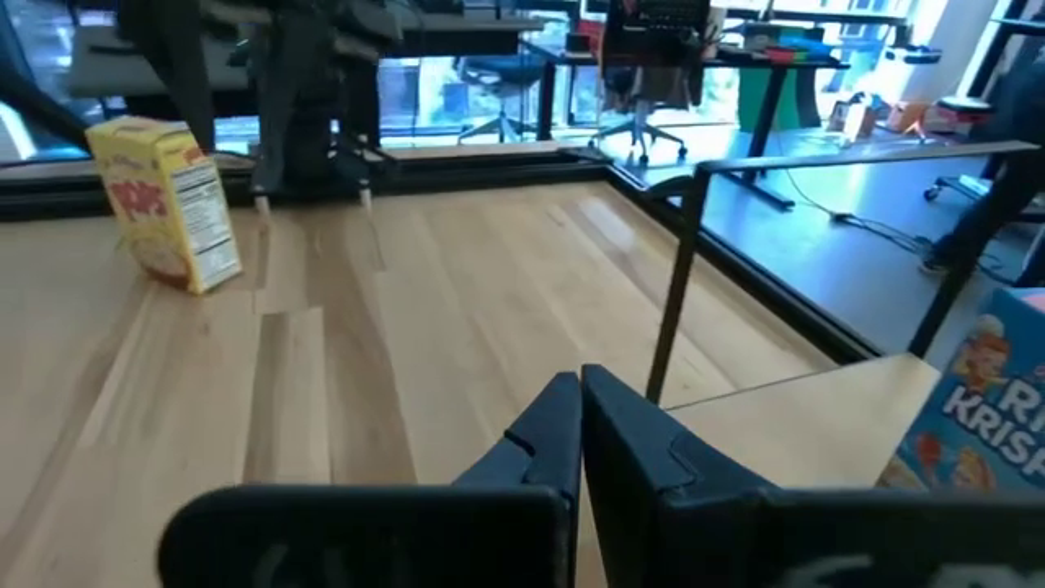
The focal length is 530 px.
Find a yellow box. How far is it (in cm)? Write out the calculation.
Pixel: (157, 172)
Endpoints: (139, 118), (202, 291)
Apparent size = sqrt((202 - 139)^2 + (291 - 118)^2) = 184 px
True size ≈ 13.4 cm
Depth = focal length * true size / apparent size = 530 * 13.4 / 184 = 38.6 cm
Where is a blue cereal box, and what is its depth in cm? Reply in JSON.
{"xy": [973, 440], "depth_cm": 17.6}
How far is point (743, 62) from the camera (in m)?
2.564
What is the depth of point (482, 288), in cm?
46.2
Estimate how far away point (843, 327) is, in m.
0.414
